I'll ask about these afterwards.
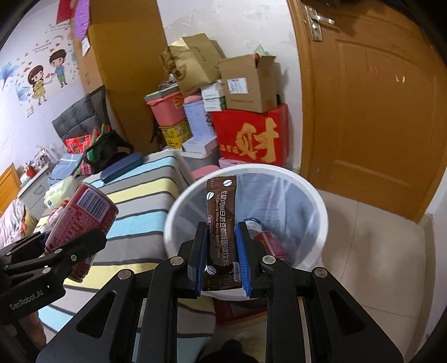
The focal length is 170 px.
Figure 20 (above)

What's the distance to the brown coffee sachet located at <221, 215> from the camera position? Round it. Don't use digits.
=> twelve centimetres
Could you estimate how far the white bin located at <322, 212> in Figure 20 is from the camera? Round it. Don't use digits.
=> twenty centimetres
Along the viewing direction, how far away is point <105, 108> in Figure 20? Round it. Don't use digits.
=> seventy-four centimetres
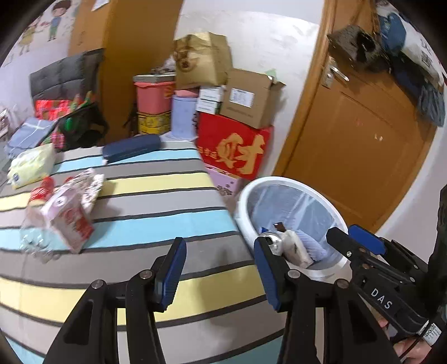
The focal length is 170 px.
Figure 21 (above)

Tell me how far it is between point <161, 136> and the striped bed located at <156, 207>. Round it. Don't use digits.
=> eighty-two centimetres
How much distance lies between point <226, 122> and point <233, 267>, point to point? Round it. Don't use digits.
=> seventy-seven centimetres
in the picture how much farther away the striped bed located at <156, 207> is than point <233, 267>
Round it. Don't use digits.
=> five centimetres
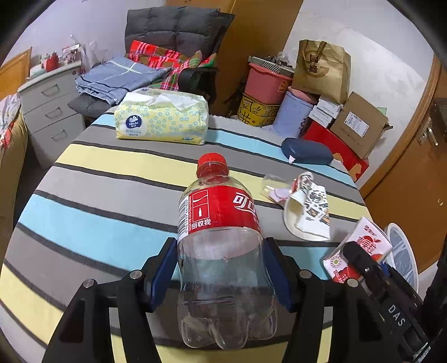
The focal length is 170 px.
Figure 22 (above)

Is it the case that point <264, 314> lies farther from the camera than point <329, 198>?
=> no
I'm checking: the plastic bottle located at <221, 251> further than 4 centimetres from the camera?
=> yes
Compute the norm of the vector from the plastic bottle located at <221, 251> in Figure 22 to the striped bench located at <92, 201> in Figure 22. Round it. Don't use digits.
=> fourteen centimetres
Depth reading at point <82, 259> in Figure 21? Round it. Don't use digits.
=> fifteen centimetres
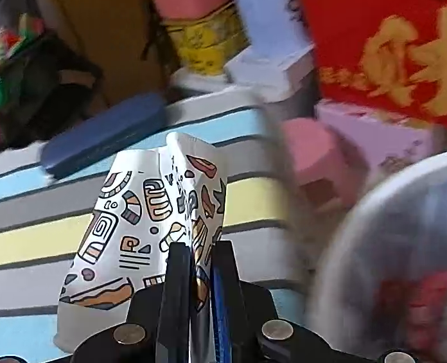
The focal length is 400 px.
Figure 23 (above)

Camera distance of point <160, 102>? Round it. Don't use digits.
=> thirty-nine centimetres
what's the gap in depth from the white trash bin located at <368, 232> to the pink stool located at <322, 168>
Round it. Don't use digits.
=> fifty-six centimetres
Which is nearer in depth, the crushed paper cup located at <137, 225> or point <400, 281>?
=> the crushed paper cup located at <137, 225>
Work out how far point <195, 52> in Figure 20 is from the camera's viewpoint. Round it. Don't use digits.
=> sixty-three centimetres
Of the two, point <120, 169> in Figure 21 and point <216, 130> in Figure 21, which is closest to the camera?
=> point <120, 169> in Figure 21
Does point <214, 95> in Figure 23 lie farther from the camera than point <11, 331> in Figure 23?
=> yes
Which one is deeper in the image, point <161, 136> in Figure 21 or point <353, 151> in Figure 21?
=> point <161, 136> in Figure 21
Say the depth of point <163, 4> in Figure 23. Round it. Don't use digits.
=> ninety-seven centimetres
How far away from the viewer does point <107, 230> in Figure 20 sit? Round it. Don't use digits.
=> twelve centimetres
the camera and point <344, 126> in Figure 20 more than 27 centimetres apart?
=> yes
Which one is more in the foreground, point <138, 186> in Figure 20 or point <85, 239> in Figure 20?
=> point <85, 239> in Figure 20
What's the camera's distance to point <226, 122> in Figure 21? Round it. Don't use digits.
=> eighty-two centimetres
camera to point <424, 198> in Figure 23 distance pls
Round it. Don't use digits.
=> twenty-five centimetres
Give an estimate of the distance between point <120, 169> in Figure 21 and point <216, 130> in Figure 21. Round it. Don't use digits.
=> sixty-seven centimetres
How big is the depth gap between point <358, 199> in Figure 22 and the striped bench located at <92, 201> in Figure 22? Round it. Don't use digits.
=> fifteen centimetres
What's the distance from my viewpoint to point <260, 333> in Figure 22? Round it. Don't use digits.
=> eight centimetres
